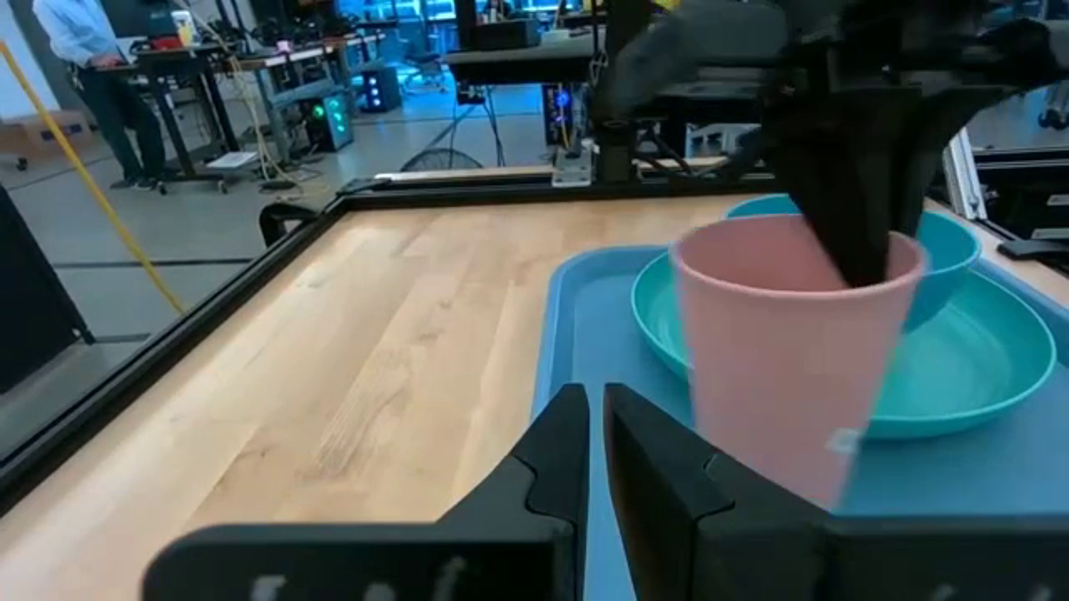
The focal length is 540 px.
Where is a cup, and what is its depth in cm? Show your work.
Location: (789, 333)
Edge pixels: (682, 305), (882, 379)
Apparent size = √((882 − 682)² + (379 − 305)²) = 213 px
Actual size ≈ 7.0 cm
Depth = focal length × actual size ÷ apparent size = 540 × 7.0 ÷ 213 = 17.7 cm
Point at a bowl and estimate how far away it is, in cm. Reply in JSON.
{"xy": [947, 241], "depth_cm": 34.2}
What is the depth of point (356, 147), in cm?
414.1
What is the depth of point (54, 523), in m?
0.300
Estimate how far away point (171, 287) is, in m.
2.421
